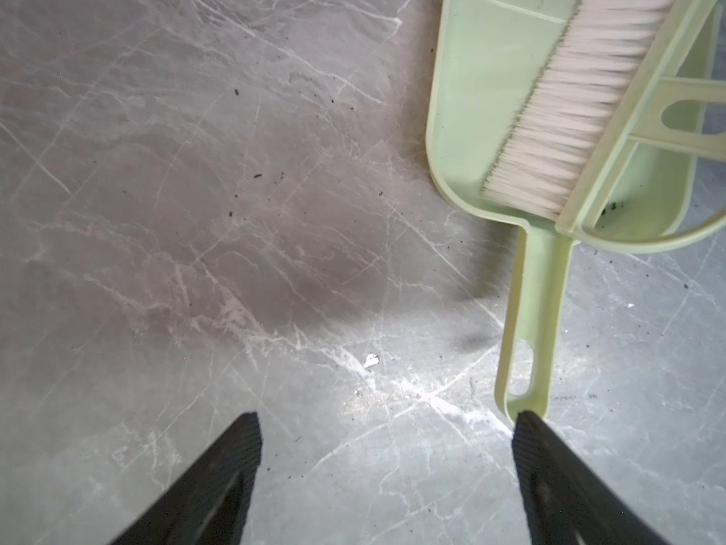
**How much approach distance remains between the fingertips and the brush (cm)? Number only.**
10.4

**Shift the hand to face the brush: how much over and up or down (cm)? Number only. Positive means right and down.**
[+8.9, -7.8]

